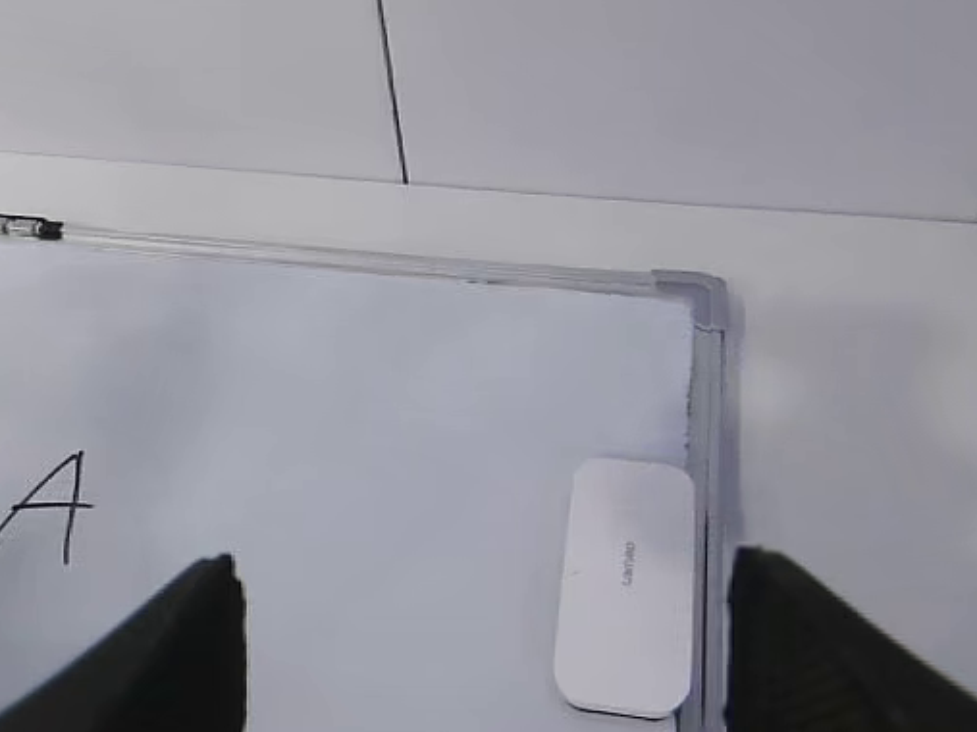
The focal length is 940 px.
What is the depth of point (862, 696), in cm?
8.5
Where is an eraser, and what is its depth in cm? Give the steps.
Location: (625, 586)
Edges: (561, 583), (691, 594)
Span in pixels = √((691 - 561)² + (594 - 583)²) = 130 px
Physical span ≈ 6.3 cm
Depth = focal length × physical span / span in pixels = 940 × 6.3 / 130 = 45.6 cm
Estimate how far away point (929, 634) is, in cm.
46.2
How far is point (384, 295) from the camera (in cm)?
60.8
